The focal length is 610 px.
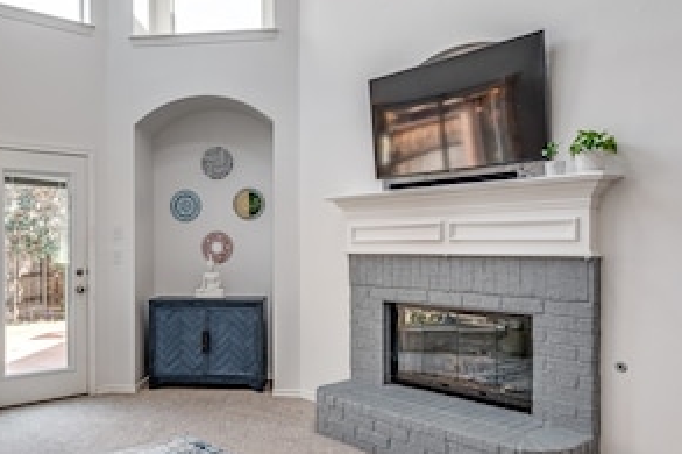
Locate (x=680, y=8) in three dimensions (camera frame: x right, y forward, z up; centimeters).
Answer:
(149, 309, 98)

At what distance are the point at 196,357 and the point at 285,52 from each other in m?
2.56

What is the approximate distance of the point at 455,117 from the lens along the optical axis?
3749mm

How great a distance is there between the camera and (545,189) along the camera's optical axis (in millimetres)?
3312

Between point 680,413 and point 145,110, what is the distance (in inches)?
158

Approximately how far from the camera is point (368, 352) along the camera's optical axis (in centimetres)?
419

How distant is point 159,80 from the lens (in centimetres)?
484

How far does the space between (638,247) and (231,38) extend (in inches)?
129

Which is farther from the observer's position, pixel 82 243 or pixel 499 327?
pixel 82 243

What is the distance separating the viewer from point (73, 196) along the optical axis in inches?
182

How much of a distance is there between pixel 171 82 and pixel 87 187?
1.08m

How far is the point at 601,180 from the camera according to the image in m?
3.15

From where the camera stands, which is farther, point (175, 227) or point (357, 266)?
point (175, 227)

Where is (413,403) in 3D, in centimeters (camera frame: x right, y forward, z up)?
(39, 368, -104)

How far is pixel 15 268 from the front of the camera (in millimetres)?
4292

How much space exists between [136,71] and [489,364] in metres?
3.44

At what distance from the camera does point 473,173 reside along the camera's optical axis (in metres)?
3.74

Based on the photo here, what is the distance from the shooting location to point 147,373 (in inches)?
197

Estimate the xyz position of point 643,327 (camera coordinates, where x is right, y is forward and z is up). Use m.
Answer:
(1.39, 3.16, -0.48)

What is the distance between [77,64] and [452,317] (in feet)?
11.2

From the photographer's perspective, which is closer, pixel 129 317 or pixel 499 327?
pixel 499 327
